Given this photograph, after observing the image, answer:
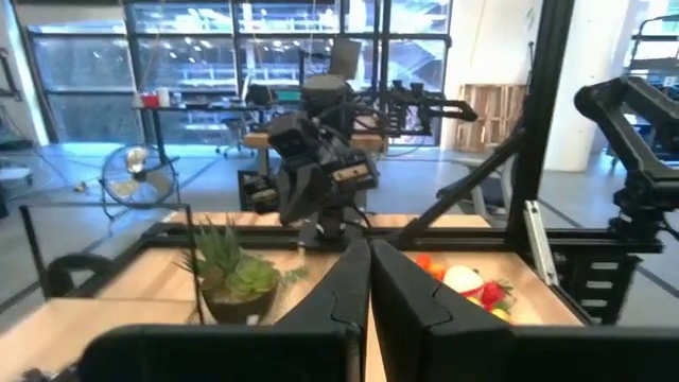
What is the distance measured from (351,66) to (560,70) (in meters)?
2.498

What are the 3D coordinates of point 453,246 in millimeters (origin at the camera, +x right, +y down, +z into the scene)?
(217, 102, 666)

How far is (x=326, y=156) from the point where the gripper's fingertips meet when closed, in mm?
344

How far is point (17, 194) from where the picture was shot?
3.172 metres

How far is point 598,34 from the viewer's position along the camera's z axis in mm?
3177

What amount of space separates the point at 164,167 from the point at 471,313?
3393 mm

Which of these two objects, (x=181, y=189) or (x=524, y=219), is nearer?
(x=524, y=219)

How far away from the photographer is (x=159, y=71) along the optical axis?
3.918 meters

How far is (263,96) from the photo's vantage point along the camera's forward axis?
11.505 ft

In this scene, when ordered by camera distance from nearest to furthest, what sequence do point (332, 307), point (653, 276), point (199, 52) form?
point (332, 307) < point (653, 276) < point (199, 52)

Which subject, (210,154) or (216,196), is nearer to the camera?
(216,196)

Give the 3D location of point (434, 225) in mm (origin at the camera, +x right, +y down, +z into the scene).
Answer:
(206, 69, 765)

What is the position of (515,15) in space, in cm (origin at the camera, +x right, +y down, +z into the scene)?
(180.1, -185.9, 353.2)

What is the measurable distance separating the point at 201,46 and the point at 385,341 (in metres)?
4.347

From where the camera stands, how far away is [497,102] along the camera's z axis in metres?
3.838

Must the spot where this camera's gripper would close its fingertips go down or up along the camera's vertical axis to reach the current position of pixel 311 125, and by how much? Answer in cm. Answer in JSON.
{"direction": "up", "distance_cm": 10.7}

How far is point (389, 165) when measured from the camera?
12.788 feet

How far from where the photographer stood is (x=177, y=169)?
374.5 centimetres

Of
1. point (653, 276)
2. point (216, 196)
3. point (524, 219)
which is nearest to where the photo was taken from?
point (524, 219)

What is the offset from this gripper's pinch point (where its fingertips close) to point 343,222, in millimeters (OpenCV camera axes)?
(-7, 35, 562)

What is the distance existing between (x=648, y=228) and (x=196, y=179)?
3.554m

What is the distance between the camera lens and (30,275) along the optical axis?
205.8 centimetres

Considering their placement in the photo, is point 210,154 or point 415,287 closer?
point 415,287

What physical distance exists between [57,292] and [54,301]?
5.31 inches

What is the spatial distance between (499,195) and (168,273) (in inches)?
76.39

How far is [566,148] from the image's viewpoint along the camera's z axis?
11.491 feet

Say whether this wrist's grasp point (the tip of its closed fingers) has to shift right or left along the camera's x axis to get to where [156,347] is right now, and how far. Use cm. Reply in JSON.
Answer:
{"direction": "left", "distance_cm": 2.9}
